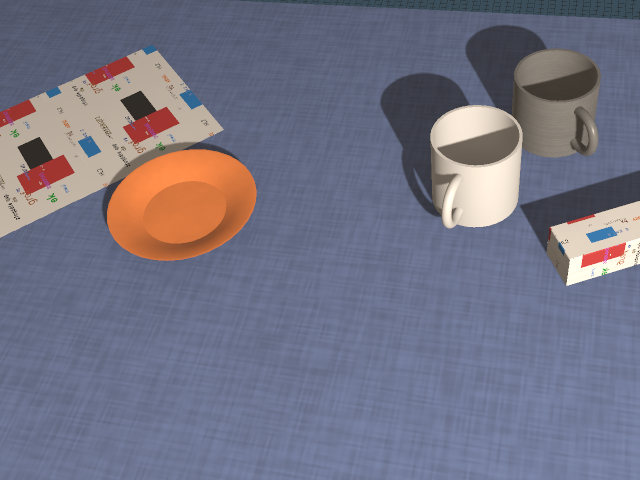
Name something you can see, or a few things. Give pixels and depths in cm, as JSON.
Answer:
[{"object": "plate", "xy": [181, 205], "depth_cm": 100.7}]

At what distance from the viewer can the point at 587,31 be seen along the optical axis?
1.129 meters

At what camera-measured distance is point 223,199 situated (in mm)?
1006

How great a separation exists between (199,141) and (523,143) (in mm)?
372

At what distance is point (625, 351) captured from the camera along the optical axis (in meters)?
0.828

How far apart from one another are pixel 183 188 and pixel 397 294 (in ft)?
0.928

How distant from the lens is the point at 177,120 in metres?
1.107

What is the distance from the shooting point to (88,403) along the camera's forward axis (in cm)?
85.7

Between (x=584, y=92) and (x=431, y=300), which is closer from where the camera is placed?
(x=431, y=300)

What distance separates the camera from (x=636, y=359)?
0.821 m

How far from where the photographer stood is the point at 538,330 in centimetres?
85.3

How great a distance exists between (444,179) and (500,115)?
0.295 ft

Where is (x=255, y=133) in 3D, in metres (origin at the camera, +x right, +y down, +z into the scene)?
(-0.076, -0.125, 1.076)

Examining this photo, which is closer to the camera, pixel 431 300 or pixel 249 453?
pixel 249 453

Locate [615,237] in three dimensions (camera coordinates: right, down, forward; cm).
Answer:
(27.8, -0.2, 86.3)

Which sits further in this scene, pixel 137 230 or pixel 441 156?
pixel 137 230

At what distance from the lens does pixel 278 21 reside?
1216mm

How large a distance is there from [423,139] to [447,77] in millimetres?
111
